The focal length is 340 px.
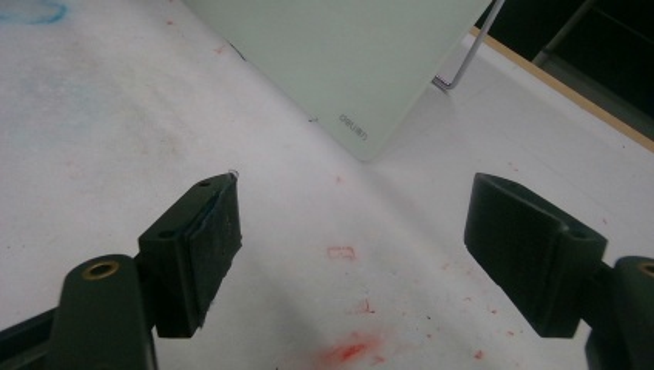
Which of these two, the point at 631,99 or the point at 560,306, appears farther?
the point at 631,99

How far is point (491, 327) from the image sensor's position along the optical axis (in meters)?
0.160

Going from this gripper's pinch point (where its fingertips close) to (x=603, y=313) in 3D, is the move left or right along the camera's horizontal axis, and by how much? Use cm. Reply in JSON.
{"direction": "right", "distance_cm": 4.4}

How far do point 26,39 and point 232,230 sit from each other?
19.9cm

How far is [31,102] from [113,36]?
0.242 feet

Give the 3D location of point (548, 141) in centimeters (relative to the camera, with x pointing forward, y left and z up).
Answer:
(29.1, -19.4, 3.8)

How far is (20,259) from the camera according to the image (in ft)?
0.400

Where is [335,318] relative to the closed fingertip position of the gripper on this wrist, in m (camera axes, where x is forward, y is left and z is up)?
(0.029, 0.005, -0.050)

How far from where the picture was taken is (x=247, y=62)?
0.779ft

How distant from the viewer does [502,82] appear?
33.8 cm

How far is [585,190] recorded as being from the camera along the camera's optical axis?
260mm

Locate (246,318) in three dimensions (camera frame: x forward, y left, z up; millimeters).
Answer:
(132, 32, -53)

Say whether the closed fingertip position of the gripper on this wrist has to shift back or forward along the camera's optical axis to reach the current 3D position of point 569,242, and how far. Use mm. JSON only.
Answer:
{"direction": "back", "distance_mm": 45}

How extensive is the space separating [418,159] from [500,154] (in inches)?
3.09

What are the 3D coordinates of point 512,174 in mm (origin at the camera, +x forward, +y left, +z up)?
(244, -136, 7)

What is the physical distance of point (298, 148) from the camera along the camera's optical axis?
0.198m

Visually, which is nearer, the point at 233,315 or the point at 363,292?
the point at 233,315

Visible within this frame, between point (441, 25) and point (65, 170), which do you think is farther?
point (441, 25)

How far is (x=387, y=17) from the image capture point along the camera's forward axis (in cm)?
18.2

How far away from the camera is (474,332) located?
0.156 m

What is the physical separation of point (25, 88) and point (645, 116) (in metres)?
1.798

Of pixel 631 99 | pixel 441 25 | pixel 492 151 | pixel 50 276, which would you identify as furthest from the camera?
pixel 631 99

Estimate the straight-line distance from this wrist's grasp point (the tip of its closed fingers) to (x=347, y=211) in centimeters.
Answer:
6.7

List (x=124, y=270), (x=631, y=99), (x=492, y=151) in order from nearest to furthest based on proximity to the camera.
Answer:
1. (x=124, y=270)
2. (x=492, y=151)
3. (x=631, y=99)

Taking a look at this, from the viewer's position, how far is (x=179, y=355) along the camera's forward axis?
11.8 cm

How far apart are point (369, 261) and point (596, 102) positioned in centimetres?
167.1
